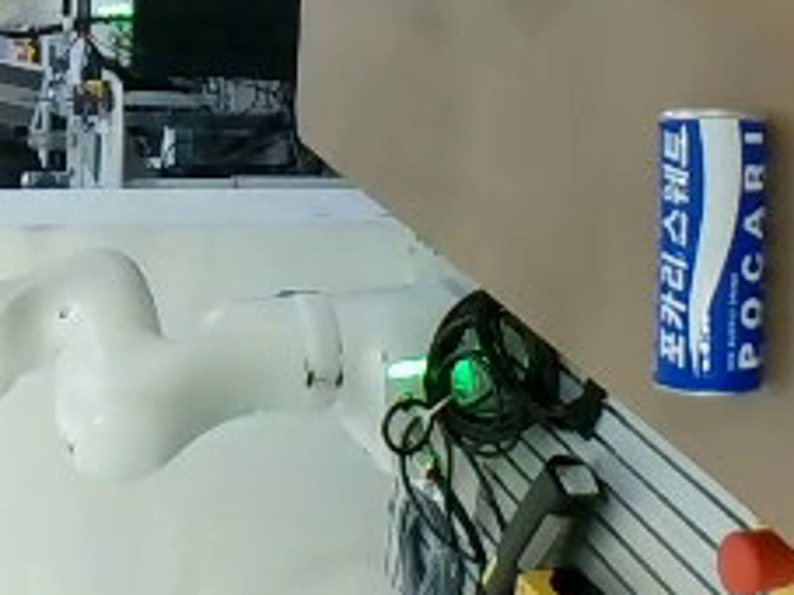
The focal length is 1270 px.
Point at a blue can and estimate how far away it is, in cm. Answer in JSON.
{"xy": [715, 155], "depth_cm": 56.2}
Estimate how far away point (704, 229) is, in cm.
56.7
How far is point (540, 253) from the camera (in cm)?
81.0
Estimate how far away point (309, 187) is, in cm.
243.2
